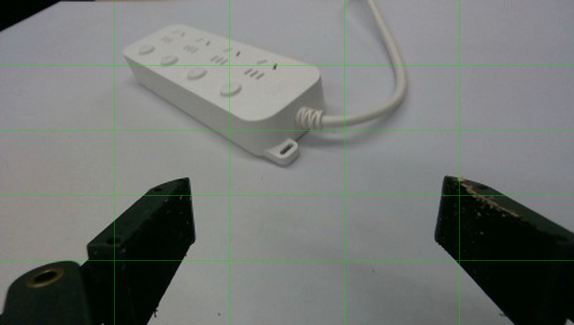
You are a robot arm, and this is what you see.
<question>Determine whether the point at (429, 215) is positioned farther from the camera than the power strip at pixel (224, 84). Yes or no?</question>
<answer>no</answer>
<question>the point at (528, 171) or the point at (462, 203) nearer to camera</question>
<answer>point at (462, 203)</answer>
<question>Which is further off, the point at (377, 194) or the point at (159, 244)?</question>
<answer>point at (377, 194)</answer>
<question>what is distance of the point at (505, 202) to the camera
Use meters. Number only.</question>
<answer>0.074</answer>
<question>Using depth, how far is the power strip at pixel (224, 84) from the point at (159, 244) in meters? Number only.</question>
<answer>0.154</answer>
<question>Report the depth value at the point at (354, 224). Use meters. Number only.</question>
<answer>0.157</answer>
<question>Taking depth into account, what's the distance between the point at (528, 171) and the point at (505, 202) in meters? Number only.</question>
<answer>0.119</answer>
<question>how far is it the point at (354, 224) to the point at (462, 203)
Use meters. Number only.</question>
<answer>0.078</answer>
